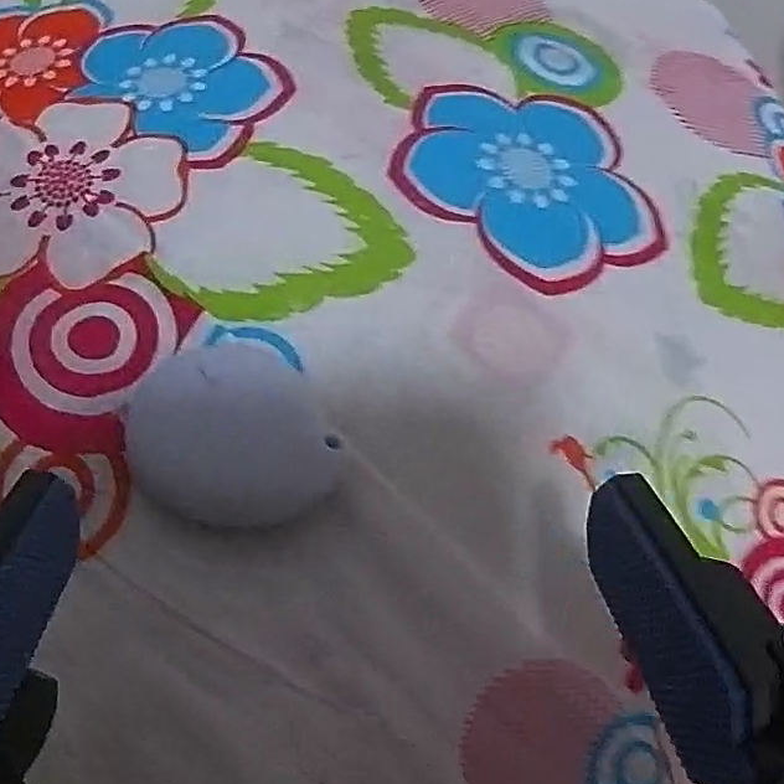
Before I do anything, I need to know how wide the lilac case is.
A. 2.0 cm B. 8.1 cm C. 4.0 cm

C

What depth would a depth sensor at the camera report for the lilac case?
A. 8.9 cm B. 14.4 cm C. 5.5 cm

B

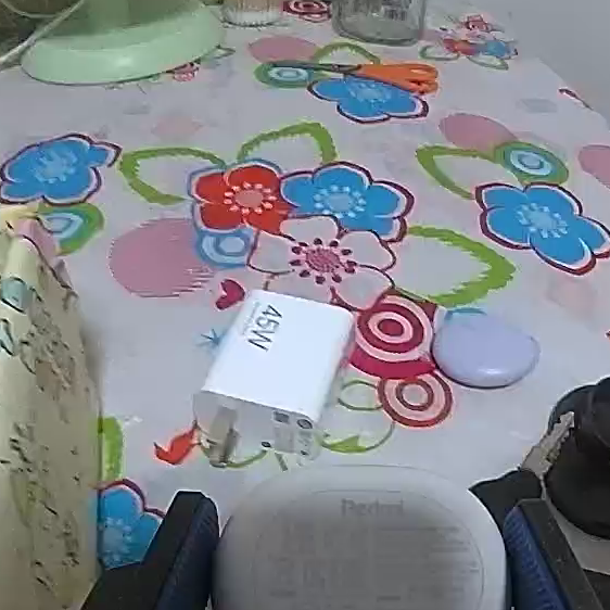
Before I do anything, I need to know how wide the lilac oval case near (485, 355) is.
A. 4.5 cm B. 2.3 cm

A

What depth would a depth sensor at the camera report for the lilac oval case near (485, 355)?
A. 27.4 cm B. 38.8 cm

A

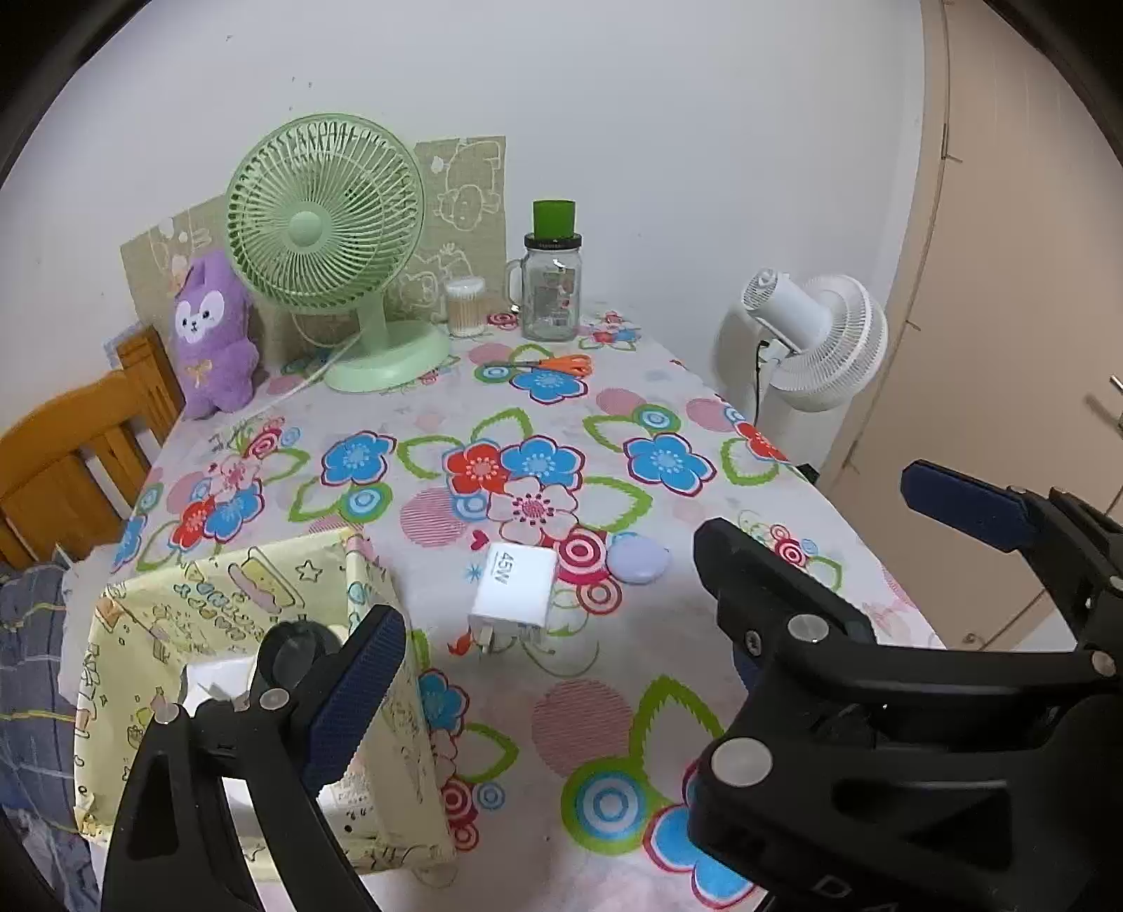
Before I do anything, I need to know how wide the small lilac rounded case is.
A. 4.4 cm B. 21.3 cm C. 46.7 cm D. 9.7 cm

A

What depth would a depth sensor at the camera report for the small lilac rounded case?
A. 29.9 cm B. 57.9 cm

A

